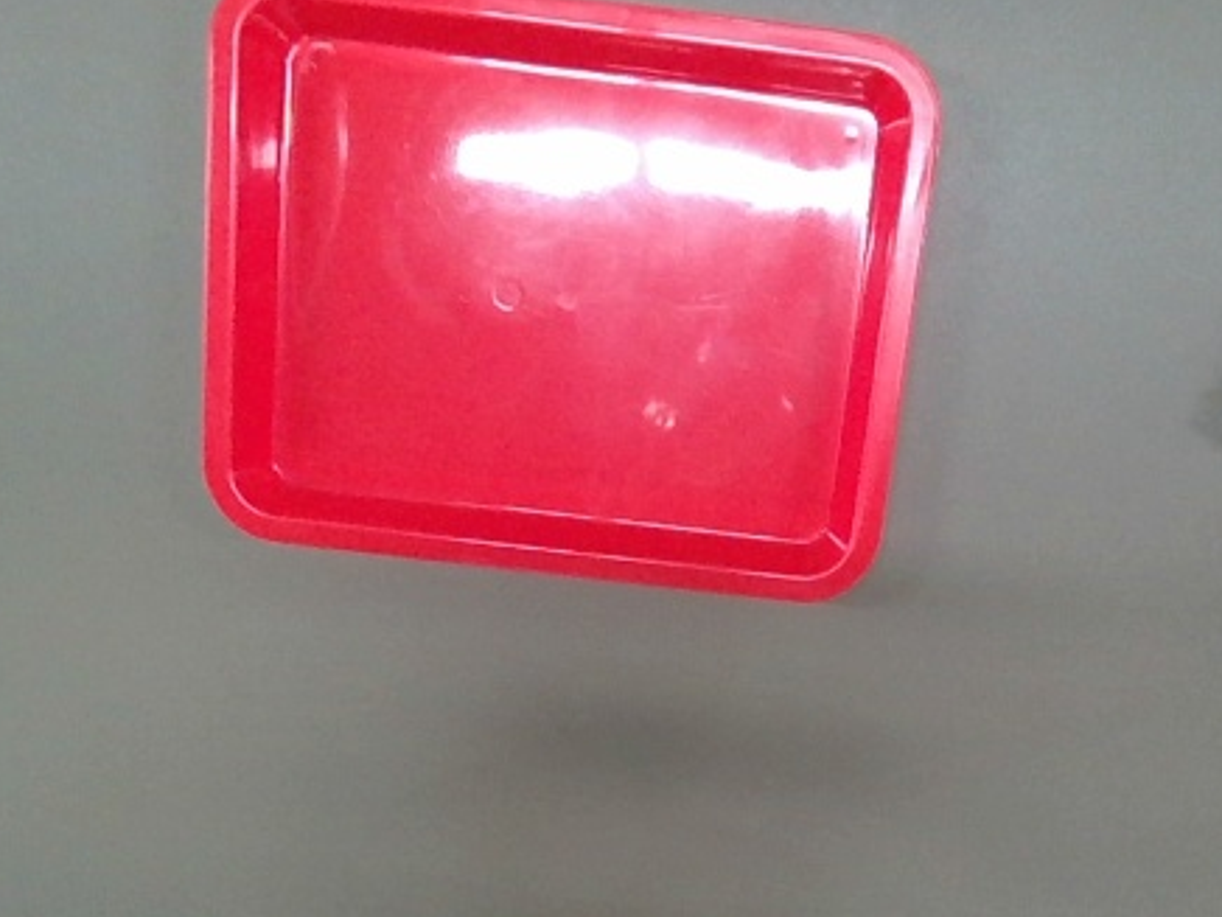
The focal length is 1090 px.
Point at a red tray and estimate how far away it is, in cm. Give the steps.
Position in the image: (561, 281)
Opposite edges: (205, 242), (909, 331)
Size in pixels = √((909 - 205)² + (331 - 242)²) = 710 px
Physical size ≈ 33.2 cm
Depth = focal length · physical size / size in pixels = 1090 · 33.2 / 710 = 51.0 cm
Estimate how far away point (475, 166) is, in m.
0.521
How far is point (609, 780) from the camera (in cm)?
59.0
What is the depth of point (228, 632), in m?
0.571
